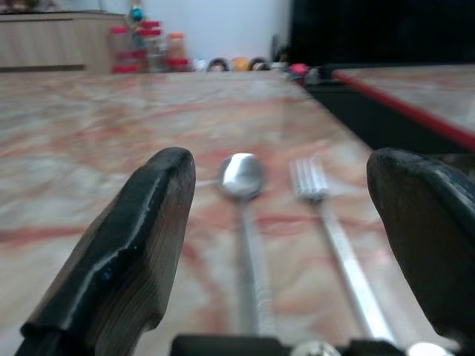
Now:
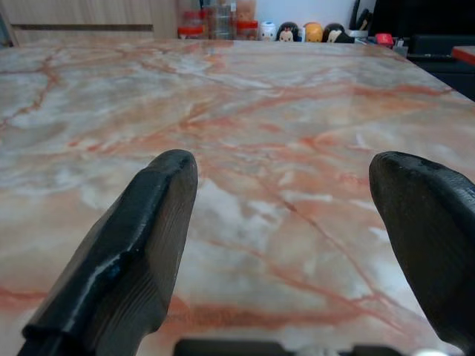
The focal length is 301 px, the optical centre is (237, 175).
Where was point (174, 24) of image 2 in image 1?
[108, 63]
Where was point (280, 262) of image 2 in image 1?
hidden
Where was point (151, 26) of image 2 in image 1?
[85, 66]
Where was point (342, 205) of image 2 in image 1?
hidden
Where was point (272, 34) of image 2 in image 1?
[204, 68]
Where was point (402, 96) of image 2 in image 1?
[269, 104]
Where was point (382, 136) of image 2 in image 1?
[234, 129]
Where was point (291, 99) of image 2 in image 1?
[178, 112]
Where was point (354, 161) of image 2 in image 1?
[202, 145]
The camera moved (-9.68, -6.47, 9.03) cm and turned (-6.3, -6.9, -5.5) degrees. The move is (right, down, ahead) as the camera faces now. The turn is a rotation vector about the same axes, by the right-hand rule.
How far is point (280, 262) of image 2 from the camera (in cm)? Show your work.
In image 1: hidden, so can't triangulate
Depth: about 17.3 cm
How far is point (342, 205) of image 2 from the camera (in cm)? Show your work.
In image 1: hidden, so can't triangulate
Depth: about 21.6 cm
